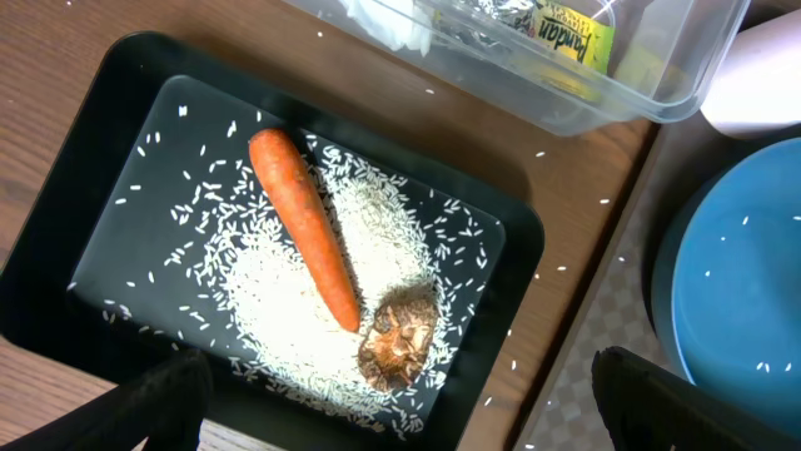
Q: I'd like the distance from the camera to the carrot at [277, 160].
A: about 239mm
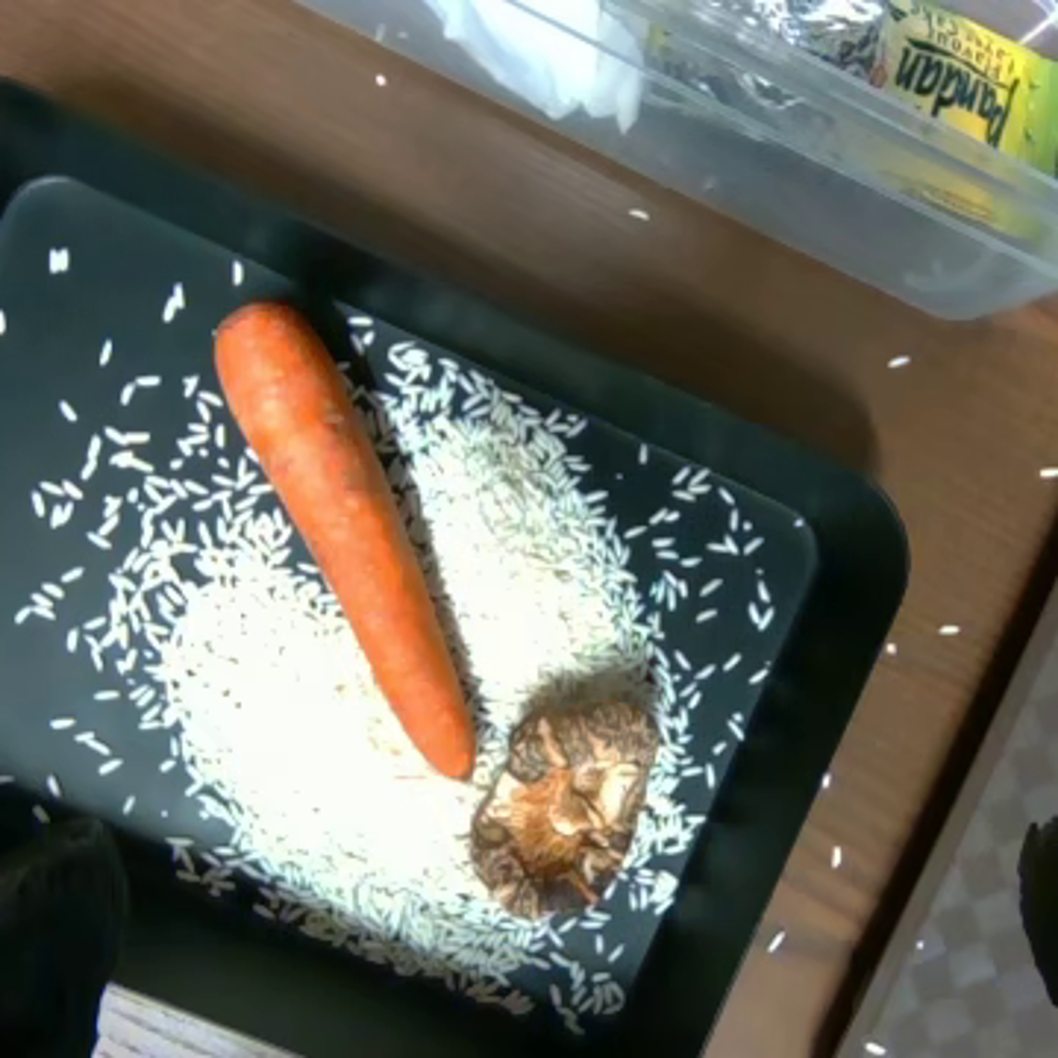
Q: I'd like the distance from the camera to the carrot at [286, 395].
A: about 239mm
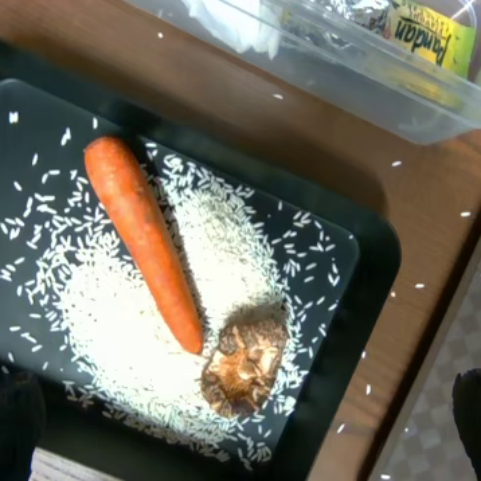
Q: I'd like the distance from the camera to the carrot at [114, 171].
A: about 240mm
